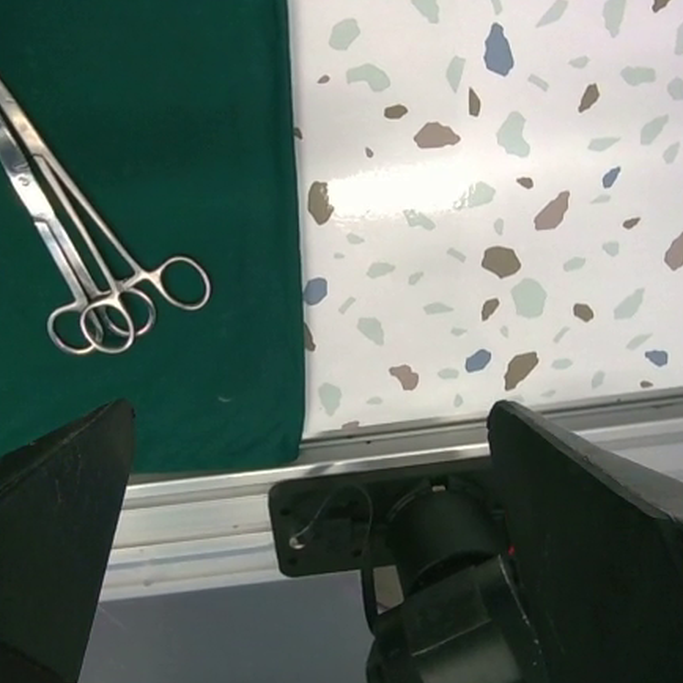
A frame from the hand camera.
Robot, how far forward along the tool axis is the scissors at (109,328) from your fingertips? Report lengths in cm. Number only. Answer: 12.3
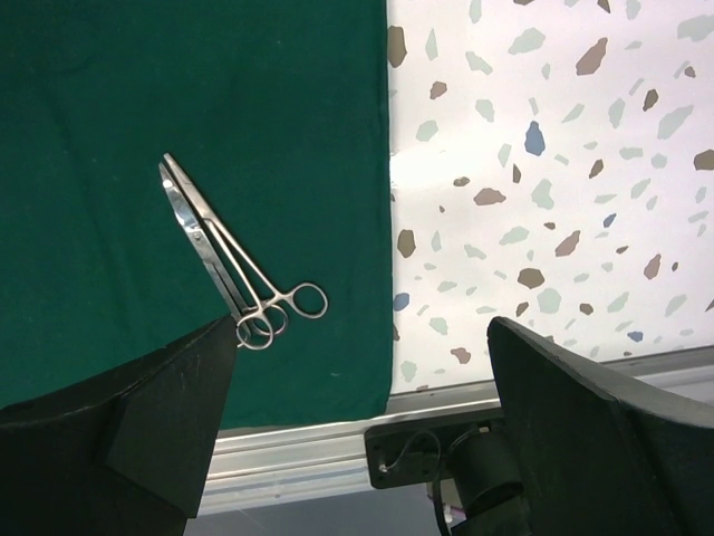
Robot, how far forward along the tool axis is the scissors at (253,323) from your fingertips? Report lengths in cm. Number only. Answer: 8.9
